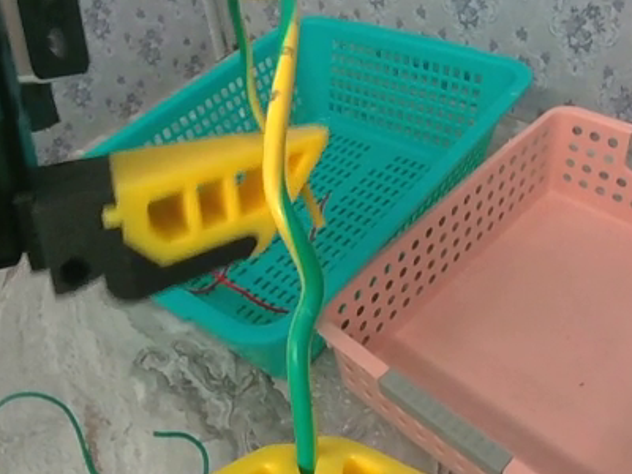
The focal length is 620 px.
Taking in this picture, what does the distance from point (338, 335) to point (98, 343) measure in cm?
22.7

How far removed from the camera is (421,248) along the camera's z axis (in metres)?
0.44

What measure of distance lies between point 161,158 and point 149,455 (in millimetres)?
329

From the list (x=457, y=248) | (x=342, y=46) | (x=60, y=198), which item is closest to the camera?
(x=60, y=198)

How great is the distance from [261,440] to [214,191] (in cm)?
31.0

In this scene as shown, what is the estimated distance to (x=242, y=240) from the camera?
146 millimetres

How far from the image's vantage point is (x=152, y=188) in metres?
0.13

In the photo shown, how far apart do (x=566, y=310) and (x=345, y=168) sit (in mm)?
250

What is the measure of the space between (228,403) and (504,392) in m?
0.19

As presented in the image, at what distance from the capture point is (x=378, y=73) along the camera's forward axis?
60.8 cm

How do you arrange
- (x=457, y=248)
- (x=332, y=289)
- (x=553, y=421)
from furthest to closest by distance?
(x=457, y=248) > (x=553, y=421) > (x=332, y=289)

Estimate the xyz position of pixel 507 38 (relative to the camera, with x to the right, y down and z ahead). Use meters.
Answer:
(0.192, -0.199, 0.622)

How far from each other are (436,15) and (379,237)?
371 millimetres

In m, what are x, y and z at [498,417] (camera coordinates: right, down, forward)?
(0.118, 0.118, 0.402)

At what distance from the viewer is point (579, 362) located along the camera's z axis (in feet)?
1.40

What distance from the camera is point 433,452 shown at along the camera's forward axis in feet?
1.26

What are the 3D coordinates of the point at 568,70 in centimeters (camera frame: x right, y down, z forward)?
(24.3, -16.1, 60.1)

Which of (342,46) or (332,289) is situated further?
(342,46)

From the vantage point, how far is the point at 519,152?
1.597 feet

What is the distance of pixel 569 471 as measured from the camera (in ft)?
1.22

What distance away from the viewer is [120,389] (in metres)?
0.46

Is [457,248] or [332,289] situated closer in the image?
[332,289]

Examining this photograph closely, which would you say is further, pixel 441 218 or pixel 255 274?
pixel 255 274
